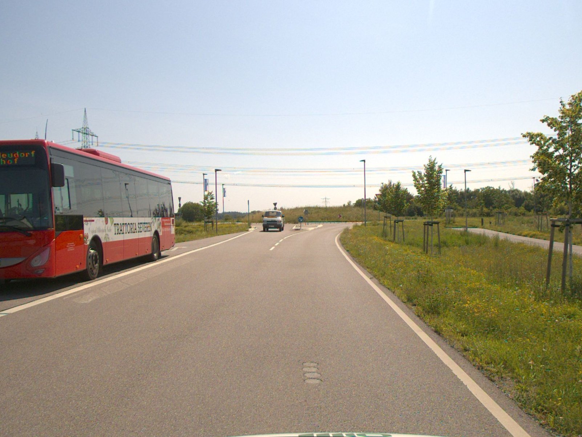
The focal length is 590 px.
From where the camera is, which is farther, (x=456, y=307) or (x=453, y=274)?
(x=453, y=274)

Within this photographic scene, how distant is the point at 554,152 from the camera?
11008 millimetres

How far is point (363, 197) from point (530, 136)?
55993 millimetres

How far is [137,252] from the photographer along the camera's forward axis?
18.0 metres

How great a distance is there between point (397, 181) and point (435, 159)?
1288 cm

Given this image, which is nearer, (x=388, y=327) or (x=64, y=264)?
(x=388, y=327)

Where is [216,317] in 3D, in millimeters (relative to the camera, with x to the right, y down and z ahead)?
(-1104, 1398, 8773)

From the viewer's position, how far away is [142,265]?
60.3ft

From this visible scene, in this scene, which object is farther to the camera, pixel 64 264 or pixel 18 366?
pixel 64 264

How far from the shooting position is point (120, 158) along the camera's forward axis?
1747 cm

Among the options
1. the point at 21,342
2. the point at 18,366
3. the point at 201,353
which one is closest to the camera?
the point at 18,366

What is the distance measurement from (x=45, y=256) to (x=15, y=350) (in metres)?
5.48

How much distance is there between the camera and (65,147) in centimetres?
1303

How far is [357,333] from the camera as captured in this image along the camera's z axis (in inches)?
300

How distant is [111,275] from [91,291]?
2.97 metres

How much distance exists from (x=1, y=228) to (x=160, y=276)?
430 cm

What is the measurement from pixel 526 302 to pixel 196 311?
5129 mm

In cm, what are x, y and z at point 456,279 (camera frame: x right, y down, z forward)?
(364, 129, 1280)

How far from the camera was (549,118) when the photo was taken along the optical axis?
13.0 meters

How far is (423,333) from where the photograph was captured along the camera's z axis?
7.66 metres

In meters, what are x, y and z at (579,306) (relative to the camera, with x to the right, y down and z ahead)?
(4.07, 1.19, 8.13)

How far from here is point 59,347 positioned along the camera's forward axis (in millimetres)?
6933

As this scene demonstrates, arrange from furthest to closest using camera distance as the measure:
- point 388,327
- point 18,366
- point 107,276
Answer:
point 107,276, point 388,327, point 18,366
